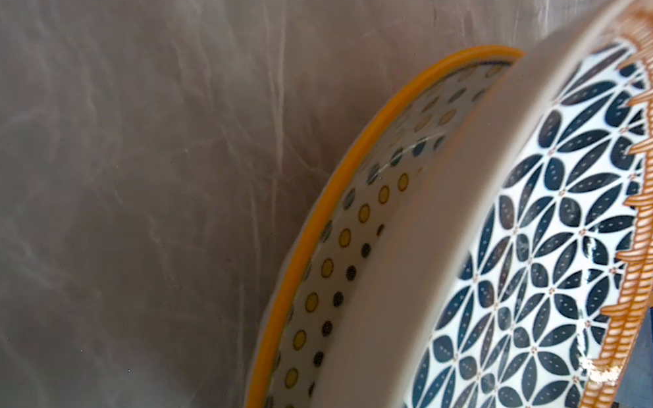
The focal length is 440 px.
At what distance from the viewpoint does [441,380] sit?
0.143m

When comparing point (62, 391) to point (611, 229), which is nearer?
point (62, 391)

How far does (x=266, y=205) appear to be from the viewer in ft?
0.406

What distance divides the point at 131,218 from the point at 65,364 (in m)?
0.033

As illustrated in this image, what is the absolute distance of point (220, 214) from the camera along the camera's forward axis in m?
0.114

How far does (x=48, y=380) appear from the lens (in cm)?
8.7

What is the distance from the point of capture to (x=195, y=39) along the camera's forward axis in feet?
0.353

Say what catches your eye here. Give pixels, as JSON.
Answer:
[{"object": "yellow-rimmed dotted plate", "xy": [330, 266]}]

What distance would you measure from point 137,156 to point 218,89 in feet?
0.086

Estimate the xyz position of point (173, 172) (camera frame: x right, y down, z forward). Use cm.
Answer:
(-3.7, -0.7, 10.5)

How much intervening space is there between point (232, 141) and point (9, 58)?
0.161ft

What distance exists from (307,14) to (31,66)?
0.239 feet

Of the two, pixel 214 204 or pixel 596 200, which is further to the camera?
pixel 596 200

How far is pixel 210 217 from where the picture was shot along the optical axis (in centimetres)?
11.2

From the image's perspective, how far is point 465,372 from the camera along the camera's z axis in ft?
0.512

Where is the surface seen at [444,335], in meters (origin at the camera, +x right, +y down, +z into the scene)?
(0.036, 0.039, 0.136)

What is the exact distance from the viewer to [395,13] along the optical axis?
0.158 metres

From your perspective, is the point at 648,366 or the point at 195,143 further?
the point at 648,366
